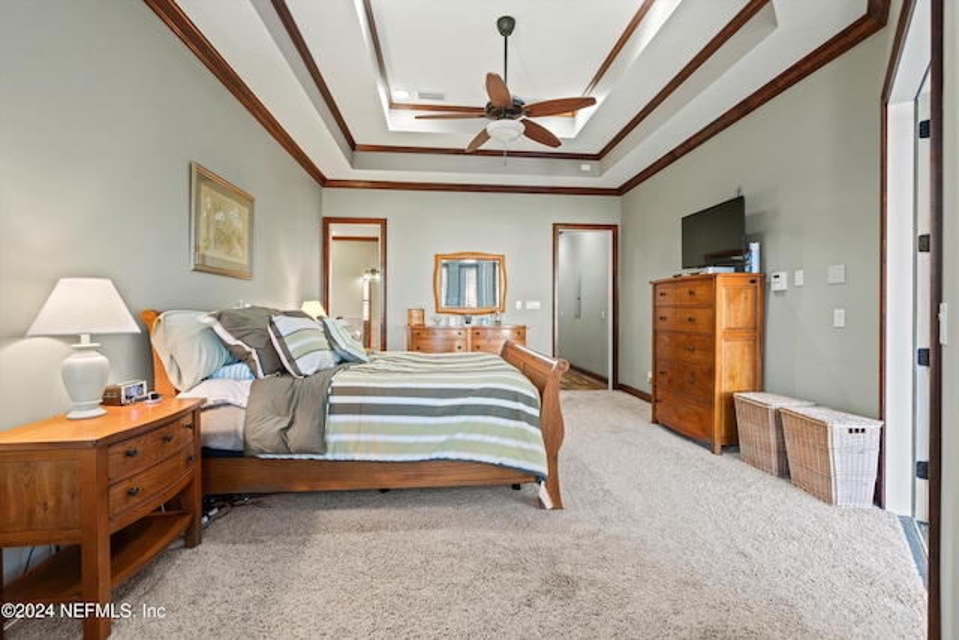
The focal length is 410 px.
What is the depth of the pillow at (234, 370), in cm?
229.1
